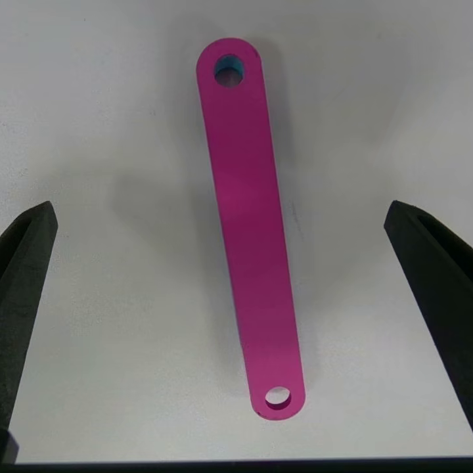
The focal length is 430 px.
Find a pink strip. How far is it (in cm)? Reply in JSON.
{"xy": [236, 113], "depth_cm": 13.0}
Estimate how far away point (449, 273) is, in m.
0.091
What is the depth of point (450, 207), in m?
0.149
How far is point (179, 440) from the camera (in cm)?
16.8
